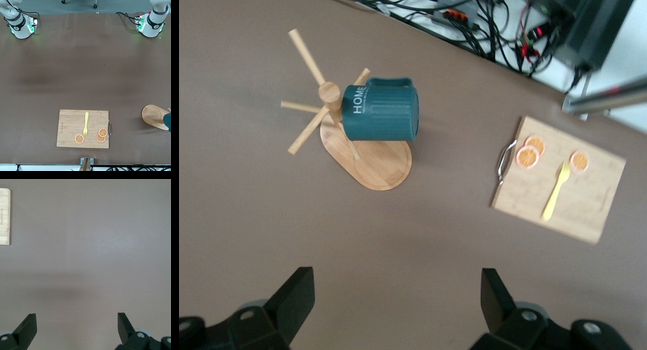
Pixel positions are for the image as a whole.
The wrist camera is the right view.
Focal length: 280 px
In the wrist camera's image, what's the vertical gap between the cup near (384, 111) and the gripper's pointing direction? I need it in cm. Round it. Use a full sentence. In the eye-in-hand camera, the up/down gap between the gripper's aim and the cup near (384, 111) is 13 cm up.
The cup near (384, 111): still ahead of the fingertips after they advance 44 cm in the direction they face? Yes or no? No
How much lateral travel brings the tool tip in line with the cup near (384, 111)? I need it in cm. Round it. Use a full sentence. The left/right displacement of the cup near (384, 111) relative to the tool tip is 3 cm to the left.
